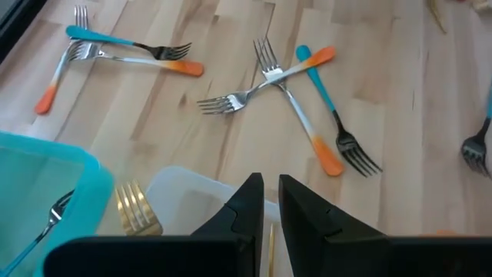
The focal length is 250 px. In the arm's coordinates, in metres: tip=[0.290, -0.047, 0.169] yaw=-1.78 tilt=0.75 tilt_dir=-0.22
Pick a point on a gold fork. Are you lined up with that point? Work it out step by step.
Gold fork: pixel (137, 208)
Spot straight below the gripper: (256, 221)
Gap right in the picture: about -0.104 m
Gap up in the picture: about 0.004 m
Picture right, in the arm's axes = (cos(yaw), sin(yaw)) = (cos(-1.78), sin(-1.78)) = (-0.208, -0.978)
Picture up, in the arm's axes = (-sin(yaw), cos(yaw)) = (0.978, -0.208)
Move = gap right * picture right + gap up * picture up = -0.104 * (-0.208, -0.978) + 0.004 * (0.978, -0.208) = (0.026, 0.101) m
Target = tip + move = (0.290, -0.047) + (0.026, 0.101) = (0.316, 0.054) m
Distance to move = sqrt(0.026^2 + 0.101^2) = 0.104 m
Lined up (within 0.02 m)? 0.104 >= 0.02, so no
